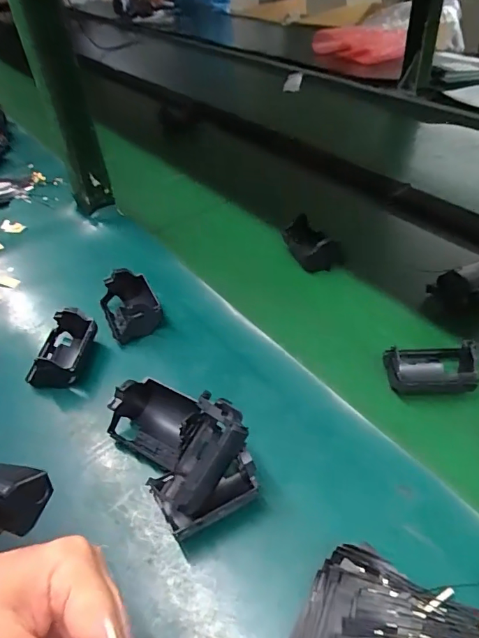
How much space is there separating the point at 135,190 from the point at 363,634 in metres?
0.683

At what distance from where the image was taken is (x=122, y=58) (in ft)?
4.719

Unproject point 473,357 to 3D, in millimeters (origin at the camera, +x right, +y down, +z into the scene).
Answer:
(193, 32, 383)

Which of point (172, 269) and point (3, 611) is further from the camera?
point (172, 269)

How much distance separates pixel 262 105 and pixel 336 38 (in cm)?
25.1

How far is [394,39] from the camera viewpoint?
1135 mm

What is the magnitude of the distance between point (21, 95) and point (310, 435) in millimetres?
961

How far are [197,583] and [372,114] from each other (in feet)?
3.225

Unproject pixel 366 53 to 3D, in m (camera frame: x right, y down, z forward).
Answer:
(0.320, -0.670, 1.170)

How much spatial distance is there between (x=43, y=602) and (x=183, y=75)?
4.728 feet

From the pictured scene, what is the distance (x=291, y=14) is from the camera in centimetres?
191.3

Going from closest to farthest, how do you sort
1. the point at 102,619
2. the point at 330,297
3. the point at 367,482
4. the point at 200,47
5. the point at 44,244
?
the point at 102,619 → the point at 367,482 → the point at 330,297 → the point at 44,244 → the point at 200,47

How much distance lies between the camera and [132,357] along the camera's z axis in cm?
45.8

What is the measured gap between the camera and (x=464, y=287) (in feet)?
1.491

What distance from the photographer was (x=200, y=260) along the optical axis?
623 millimetres

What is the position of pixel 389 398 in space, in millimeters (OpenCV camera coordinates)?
(132, 70, 409)

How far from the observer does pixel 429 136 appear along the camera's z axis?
84.3cm

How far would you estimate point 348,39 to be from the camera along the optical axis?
1.160 metres

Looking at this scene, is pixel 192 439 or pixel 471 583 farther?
pixel 192 439

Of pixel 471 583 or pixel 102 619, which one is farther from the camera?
pixel 471 583

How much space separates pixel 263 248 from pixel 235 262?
0.132ft

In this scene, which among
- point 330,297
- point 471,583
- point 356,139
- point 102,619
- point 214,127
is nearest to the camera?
point 102,619

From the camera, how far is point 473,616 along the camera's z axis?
0.872 ft
